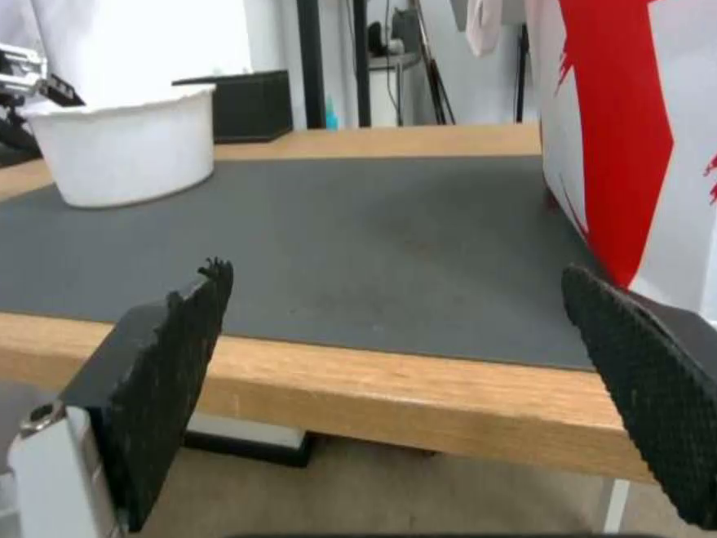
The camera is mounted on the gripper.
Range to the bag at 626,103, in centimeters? 19.5cm
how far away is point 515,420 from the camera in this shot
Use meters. 0.216m
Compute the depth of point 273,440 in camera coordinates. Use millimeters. 1219mm
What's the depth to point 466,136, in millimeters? 676mm
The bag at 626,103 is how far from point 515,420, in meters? 0.135m
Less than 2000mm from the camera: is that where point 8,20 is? yep
